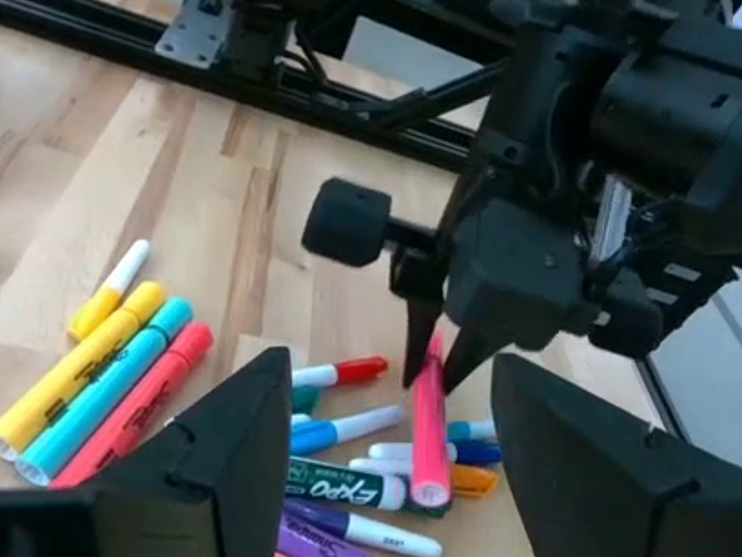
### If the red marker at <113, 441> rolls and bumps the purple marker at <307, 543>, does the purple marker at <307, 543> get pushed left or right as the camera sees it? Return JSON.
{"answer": "right"}

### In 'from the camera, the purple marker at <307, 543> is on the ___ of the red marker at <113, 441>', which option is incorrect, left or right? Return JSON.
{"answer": "left"}

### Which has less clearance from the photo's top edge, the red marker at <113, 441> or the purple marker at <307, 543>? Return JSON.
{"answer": "the red marker"}

